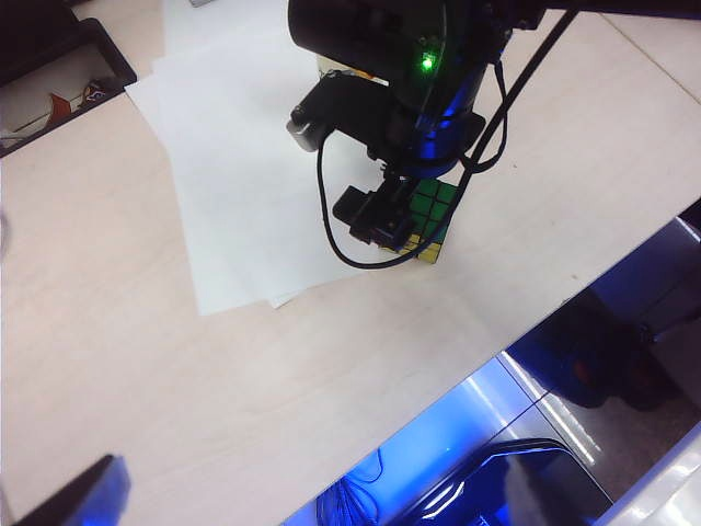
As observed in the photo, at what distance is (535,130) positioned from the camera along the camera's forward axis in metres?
0.524

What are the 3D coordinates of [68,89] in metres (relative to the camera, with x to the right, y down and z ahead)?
(-0.329, -0.198, 0.565)

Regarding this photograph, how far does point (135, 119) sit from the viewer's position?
529mm

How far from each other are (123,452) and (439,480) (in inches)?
31.84

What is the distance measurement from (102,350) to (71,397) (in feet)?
0.150

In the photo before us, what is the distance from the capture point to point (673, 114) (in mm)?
530

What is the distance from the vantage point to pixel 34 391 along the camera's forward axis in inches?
17.25

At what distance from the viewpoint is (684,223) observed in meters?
1.317

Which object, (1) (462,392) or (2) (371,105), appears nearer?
(2) (371,105)

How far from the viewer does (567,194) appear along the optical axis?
50.0cm

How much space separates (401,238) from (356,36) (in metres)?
0.138

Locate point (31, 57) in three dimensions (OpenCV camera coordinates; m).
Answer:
(-0.370, -0.233, 0.559)

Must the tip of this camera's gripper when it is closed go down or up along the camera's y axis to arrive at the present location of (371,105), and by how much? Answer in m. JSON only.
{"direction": "up", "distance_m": 0.146}

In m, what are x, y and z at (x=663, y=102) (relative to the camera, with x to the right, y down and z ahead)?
(0.325, -0.174, 0.536)

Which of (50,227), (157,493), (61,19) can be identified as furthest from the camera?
(61,19)

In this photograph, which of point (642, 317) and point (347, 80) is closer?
point (347, 80)

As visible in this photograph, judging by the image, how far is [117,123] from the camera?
1.731 ft

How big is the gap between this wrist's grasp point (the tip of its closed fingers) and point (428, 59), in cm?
23.3

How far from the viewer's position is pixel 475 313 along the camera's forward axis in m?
0.460

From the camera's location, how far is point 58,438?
1.396 ft

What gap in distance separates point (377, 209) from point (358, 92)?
0.081m

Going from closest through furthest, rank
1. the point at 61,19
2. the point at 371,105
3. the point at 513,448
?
the point at 371,105, the point at 61,19, the point at 513,448

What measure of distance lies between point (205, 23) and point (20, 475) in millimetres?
490

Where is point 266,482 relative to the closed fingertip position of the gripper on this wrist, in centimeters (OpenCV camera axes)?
(-6.8, 14.3, 31.9)

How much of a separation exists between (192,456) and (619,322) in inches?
42.44

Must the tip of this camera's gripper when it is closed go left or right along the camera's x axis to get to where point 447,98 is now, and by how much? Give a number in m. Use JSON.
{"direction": "right", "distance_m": 0.060}

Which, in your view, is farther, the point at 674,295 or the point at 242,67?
the point at 674,295
